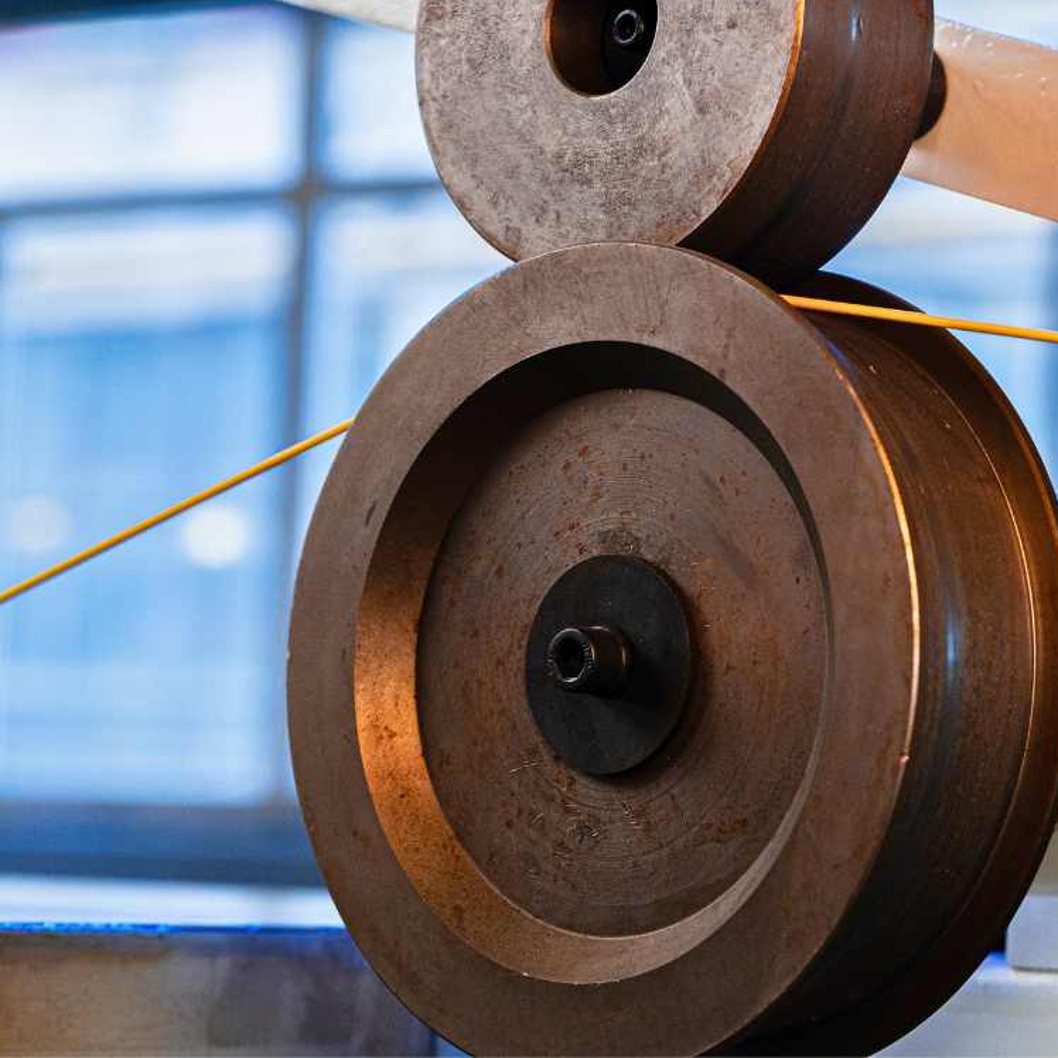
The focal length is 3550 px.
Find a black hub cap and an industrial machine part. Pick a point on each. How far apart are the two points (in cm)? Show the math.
Black hub cap: at (608, 664), depth ≈ 82.8 cm
Industrial machine part: at (789, 664), depth ≈ 82.1 cm
Difference in the image plane ≈ 4.2 cm
Depth difference = 82.8 - 82.1 = 0.7 cm
Total distance = √(difference in the image plane² + depth difference²) = √(4.2² + 0.7²) = 4.3 cm
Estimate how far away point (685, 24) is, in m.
0.852
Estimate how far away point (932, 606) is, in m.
0.793
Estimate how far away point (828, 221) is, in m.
0.871
